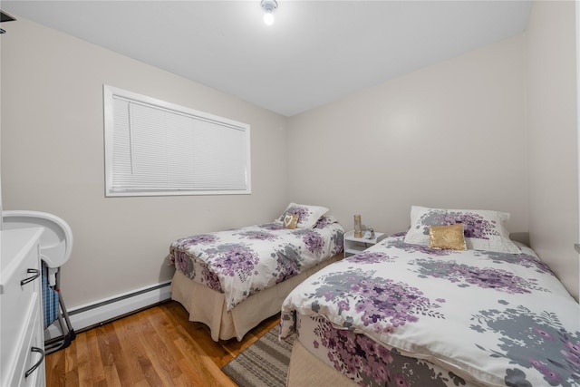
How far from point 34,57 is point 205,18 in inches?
53.2

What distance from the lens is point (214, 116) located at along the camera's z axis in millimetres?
2688

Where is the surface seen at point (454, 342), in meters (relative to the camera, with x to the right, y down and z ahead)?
(0.53, 0.48, 0.68)

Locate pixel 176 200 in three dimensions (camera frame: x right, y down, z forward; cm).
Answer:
(-126, 8, 235)

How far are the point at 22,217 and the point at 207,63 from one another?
76.0 inches

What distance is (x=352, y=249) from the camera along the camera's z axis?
2.65 metres

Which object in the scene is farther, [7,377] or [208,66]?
[208,66]

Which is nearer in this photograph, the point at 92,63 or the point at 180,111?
the point at 92,63

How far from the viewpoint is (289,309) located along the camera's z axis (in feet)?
3.58

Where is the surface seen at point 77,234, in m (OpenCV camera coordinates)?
(-1.79, 0.34, 1.79)

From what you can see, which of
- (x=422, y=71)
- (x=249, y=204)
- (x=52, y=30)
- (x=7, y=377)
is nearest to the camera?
(x=7, y=377)

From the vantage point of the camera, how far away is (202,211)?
2.56 m

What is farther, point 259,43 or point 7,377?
point 259,43

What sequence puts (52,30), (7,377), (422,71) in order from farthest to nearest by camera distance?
(422,71)
(52,30)
(7,377)

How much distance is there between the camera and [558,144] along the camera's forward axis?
116 centimetres

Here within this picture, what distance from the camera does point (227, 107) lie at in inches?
111

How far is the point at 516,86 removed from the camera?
6.10 feet

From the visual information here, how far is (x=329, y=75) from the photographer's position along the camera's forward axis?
2422 millimetres

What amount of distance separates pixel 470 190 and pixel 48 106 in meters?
3.76

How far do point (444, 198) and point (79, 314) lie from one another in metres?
3.53

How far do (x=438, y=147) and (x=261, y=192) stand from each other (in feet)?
7.51

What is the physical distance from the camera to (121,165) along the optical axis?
203 centimetres

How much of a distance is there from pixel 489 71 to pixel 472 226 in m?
1.47
